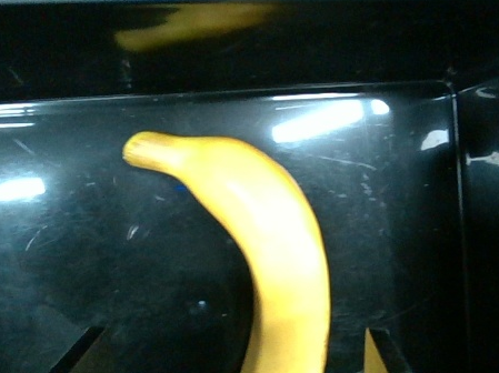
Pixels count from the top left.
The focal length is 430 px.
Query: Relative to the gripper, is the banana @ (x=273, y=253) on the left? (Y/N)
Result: N
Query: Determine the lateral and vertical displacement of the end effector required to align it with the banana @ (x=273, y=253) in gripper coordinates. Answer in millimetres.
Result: right by 14 millimetres and up by 33 millimetres
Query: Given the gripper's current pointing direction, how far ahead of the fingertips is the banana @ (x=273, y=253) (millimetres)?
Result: 23 millimetres
